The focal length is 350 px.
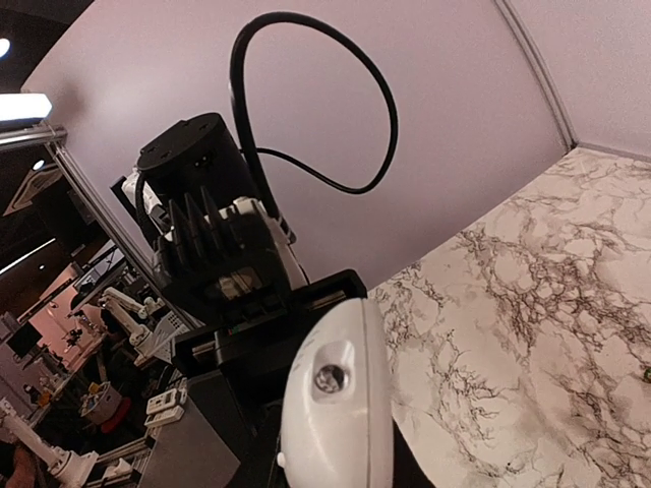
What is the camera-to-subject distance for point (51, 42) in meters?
1.741

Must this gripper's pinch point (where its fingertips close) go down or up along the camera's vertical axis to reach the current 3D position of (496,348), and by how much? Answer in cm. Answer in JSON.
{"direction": "down", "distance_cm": 8.5}

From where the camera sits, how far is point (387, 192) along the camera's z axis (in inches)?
28.98

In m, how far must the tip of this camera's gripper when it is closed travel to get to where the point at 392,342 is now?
0.479

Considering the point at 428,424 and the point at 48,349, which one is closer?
the point at 428,424

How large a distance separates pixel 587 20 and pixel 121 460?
1367 millimetres

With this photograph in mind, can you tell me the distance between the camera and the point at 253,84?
65.6cm

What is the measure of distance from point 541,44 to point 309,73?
524mm

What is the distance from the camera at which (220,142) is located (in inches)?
6.91

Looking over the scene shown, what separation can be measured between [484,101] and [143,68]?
748mm

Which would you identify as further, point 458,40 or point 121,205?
point 121,205

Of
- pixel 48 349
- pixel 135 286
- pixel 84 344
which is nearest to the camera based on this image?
pixel 135 286

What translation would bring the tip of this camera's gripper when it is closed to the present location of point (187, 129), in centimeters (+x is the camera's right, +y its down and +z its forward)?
(-7.7, -11.6, 9.3)

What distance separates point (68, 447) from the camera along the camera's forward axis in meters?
2.088

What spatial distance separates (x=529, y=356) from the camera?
0.350m

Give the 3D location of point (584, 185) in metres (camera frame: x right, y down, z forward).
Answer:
(0.495, -0.104, 0.515)

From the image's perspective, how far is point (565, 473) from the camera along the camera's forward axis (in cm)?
21.2

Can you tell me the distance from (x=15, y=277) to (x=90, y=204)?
446.0cm

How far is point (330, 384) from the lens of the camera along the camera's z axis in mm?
56

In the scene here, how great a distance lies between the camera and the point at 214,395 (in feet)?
0.442

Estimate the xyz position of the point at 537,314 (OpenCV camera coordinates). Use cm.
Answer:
(28.8, 9.5, 39.0)

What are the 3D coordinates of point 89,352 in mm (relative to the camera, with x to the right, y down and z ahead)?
(-2351, 1137, 2958)

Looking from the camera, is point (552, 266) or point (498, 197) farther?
point (498, 197)

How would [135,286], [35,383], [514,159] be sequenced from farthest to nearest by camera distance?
[35,383]
[135,286]
[514,159]

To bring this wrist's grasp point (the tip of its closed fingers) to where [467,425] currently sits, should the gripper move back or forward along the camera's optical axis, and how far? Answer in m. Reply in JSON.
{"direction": "forward", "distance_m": 0.239}

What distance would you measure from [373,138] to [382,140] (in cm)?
2.0

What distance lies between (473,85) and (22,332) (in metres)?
3.775
